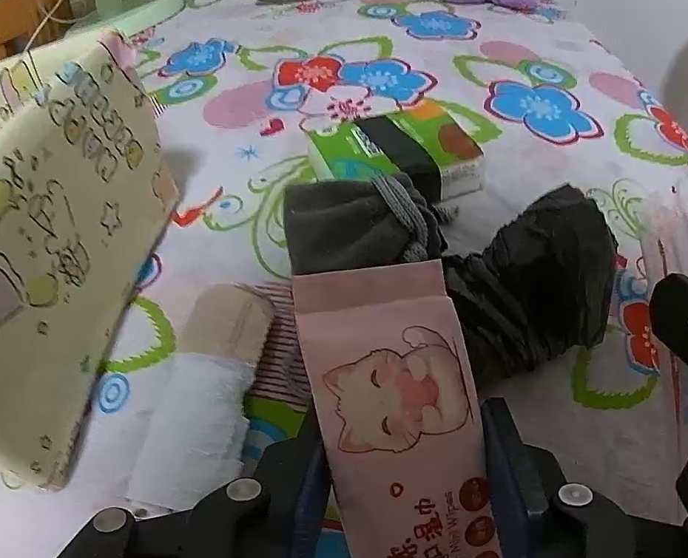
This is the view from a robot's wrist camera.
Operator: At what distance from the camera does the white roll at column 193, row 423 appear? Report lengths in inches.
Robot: The white roll at column 193, row 423 is at a depth of 5.2 inches.
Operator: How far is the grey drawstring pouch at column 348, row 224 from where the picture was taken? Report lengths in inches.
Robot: The camera is separated from the grey drawstring pouch at column 348, row 224 by 6.1 inches.
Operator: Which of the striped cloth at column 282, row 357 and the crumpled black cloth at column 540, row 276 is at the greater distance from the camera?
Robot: Between the striped cloth at column 282, row 357 and the crumpled black cloth at column 540, row 276, the greater distance from the camera belongs to the striped cloth.
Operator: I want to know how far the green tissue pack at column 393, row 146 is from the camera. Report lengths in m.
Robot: The range from the camera to the green tissue pack at column 393, row 146 is 0.203 meters.
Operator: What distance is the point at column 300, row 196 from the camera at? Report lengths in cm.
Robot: From the lens, the point at column 300, row 196 is about 16.5 centimeters away.
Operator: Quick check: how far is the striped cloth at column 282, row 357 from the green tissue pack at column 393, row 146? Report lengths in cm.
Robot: The 3D distance between the striped cloth at column 282, row 357 and the green tissue pack at column 393, row 146 comes to 10.7 centimeters.
